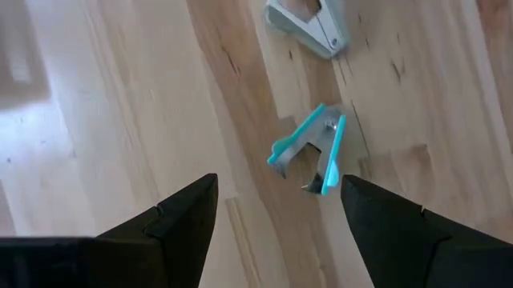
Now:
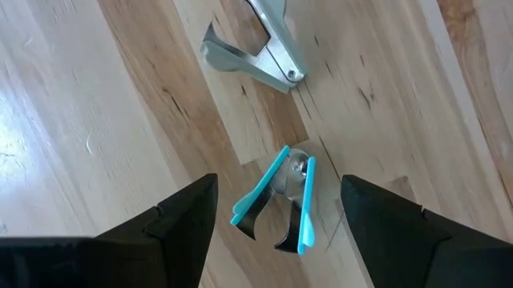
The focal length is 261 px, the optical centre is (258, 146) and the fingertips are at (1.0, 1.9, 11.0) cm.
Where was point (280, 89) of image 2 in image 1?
[323, 55]
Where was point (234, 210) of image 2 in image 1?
[273, 148]
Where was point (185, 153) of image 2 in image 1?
[233, 105]
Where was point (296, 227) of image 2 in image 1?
[321, 175]
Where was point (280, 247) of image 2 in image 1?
[306, 188]
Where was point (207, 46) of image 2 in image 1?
[268, 9]
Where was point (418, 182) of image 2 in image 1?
[436, 151]
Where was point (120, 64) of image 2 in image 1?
[189, 24]
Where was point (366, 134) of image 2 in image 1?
[393, 103]
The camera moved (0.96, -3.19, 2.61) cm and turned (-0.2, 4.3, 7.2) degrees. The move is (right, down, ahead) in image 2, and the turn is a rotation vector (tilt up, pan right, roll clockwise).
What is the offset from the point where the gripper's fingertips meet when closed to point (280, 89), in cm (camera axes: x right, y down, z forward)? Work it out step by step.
In image 1: (323, 55)
Lens distortion: small
With the camera's turn undone = (323, 55) rotated by (0.2, -4.3, -7.2) degrees = (291, 49)
Parallax in y = 49 - 89 = -40 px
Pixels from centre = 49 - 146 = -97 px
Depth = (focal length × move down - pixels from centre × move ahead) / parallax = (261 × (-3.19) - (-97) × 2.61) / (-40) = (-832.59 - (-253.17)) / (-40) = -579.42 / (-40) = 14.5 cm
Right of the camera = (x - centre x) × depth / focal length = (280 - 258) × 14.5 / 261 = 1.2 cm
Down from the camera = (y - centre y) × depth / focal length = (89 - 146) × 14.5 / 261 = -3.2 cm
Offset = (right, down, depth) - fingertips = (1.2, -3.2, 14.5) - (1.0, 1.9, 11.0) = (0.2, -5.1, 3.5) cm
Would the fingertips close on that exact spot? no
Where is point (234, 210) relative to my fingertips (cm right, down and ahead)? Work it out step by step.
In image 1: (273, 148)
Lens distortion: small
With the camera's turn undone = (273, 148) rotated by (0.2, -4.3, -7.2) degrees = (254, 146)
Parallax in y = 146 - 210 = -64 px
Pixels from centre = 146 - 146 = 0 px
Depth = (focal length × move down - pixels from centre × move ahead) / parallax = (261 × (-3.19) - 0 × 2.61) / (-64) = (-832.59 - 0) / (-64) = -832.59 / (-64) = 13.0 cm
Right of the camera = (x - centre x) × depth / focal length = (234 - 258) × 13.0 / 261 = -1.2 cm
Down from the camera = (y - centre y) × depth / focal length = (210 - 146) × 13.0 / 261 = 3.2 cm
Offset = (right, down, depth) - fingertips = (-1.2, 3.2, 13.0) - (1.0, 1.9, 11.0) = (-2.2, 1.3, 2.0) cm
Would the fingertips close on that exact spot? no
